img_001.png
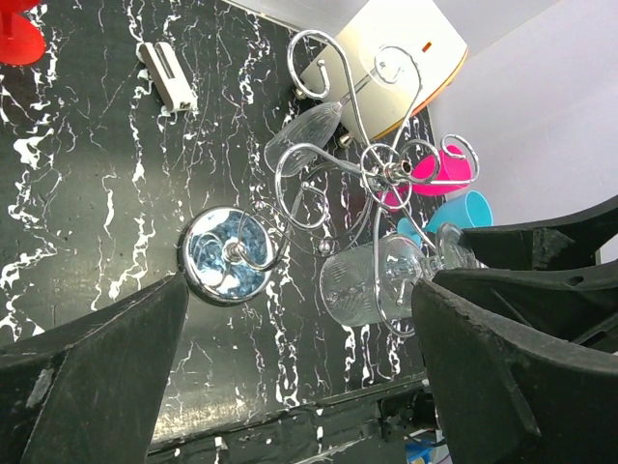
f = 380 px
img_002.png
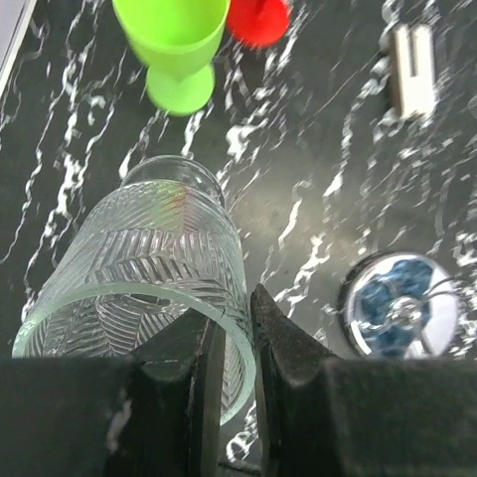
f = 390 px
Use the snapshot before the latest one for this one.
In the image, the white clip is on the left.
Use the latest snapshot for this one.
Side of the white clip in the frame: right.
